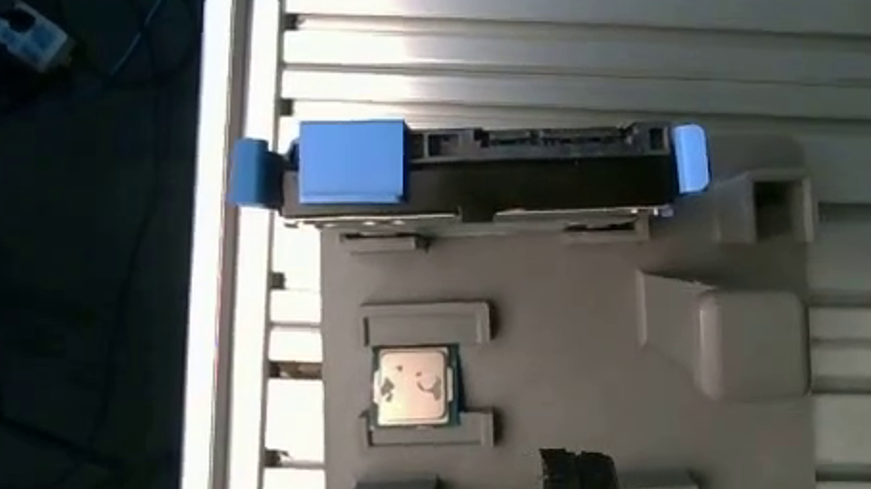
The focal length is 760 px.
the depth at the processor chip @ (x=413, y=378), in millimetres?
Somewhere near 326 millimetres.
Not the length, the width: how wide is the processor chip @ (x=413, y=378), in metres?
Looks like 0.034 metres.
